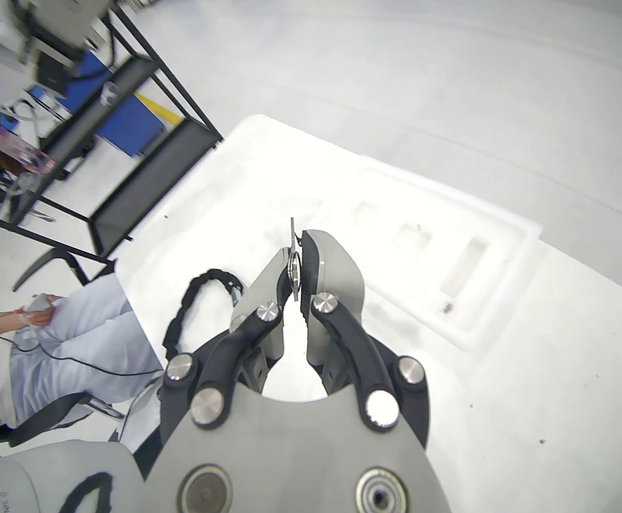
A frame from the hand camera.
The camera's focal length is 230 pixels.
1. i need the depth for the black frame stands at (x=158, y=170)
106.6 centimetres
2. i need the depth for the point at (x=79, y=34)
16.0 centimetres
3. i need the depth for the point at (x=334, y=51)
158.9 centimetres
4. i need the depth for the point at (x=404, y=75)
131.0 centimetres
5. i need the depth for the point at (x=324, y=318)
8.1 centimetres
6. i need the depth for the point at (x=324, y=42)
167.3 centimetres
